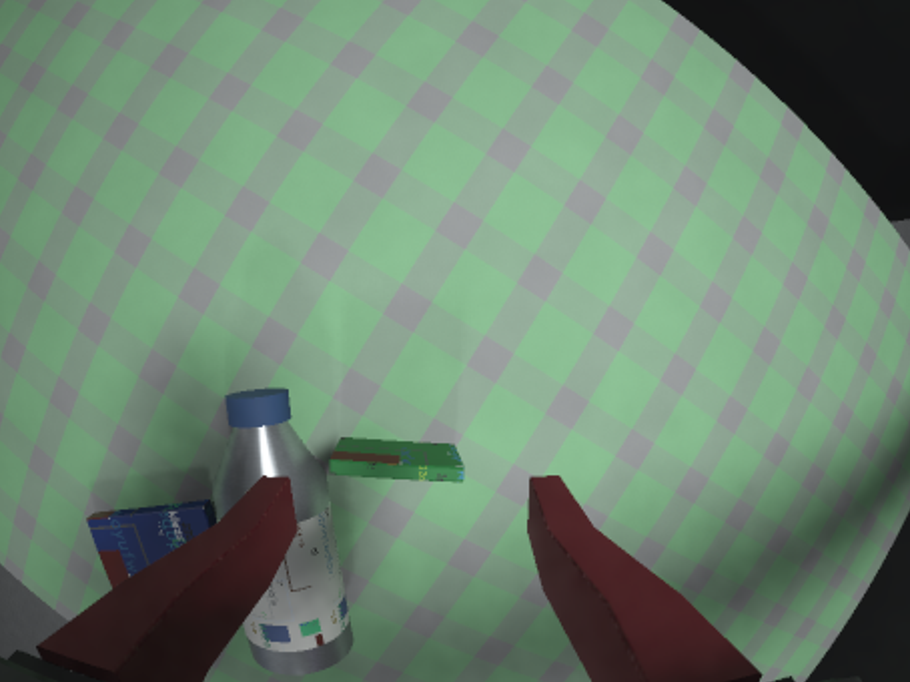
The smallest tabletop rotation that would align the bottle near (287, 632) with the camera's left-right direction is 86°.
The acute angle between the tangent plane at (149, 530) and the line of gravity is 90°.
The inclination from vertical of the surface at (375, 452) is 0°.
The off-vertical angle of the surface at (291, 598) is 73°.
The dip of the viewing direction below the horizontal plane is 83°.
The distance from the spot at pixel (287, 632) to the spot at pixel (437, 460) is 4.3 in.
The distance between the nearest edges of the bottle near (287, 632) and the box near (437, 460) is 0.2 in.
